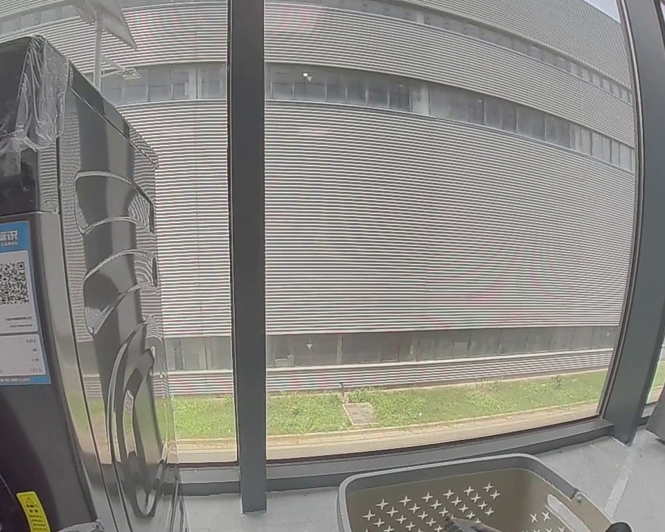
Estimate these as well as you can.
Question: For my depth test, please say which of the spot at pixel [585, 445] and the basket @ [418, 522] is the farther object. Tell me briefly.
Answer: The spot at pixel [585, 445].

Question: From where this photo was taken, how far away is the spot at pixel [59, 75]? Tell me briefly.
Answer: Approximately 19.5 cm.

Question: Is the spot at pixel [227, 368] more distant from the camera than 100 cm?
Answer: no

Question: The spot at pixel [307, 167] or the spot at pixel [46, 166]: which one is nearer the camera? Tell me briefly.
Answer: The spot at pixel [46, 166] is closest.

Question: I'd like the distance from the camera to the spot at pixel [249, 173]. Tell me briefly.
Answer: The spot at pixel [249, 173] sits about 70.1 cm away.

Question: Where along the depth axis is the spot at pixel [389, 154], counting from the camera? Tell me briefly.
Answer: 94.1 cm, roughly.

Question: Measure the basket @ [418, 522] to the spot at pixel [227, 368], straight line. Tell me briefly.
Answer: Roughly 56.5 cm.

